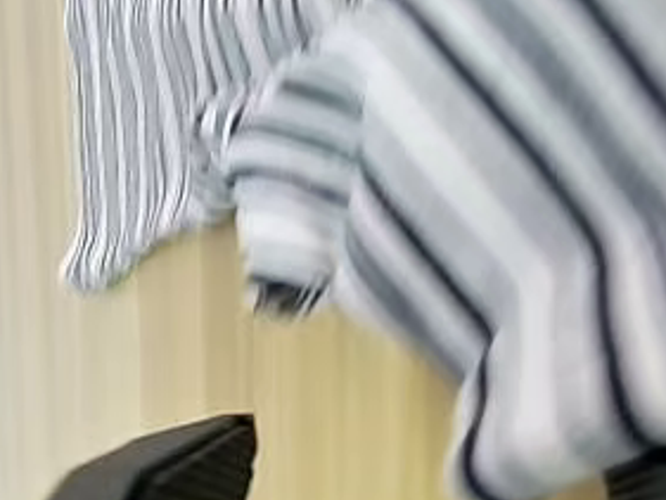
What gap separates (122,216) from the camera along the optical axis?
27.4 centimetres

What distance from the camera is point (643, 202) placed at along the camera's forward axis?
7.9 centimetres

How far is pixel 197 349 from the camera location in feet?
0.763

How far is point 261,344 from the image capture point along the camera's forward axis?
0.197 m

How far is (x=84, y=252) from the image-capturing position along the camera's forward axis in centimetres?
31.2

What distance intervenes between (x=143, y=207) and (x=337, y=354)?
11.9 centimetres

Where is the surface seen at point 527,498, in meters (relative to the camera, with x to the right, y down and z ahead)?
(0.024, 0.031, 0.085)

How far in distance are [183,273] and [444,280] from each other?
0.156 meters

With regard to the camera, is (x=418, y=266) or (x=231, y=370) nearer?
(x=418, y=266)

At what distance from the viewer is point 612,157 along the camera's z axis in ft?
0.269

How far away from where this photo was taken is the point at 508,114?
91 mm

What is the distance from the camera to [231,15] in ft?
0.620

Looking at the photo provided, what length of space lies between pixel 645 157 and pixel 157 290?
0.203 m

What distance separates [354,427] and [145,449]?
0.085m

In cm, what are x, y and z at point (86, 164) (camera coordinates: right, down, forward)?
(-9.5, -3.2, 29.9)

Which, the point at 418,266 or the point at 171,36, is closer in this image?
the point at 418,266

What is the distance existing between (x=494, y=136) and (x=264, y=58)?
0.096 metres

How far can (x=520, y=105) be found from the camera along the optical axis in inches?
3.56

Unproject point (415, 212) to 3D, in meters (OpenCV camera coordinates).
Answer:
(0.012, -0.005, 0.100)
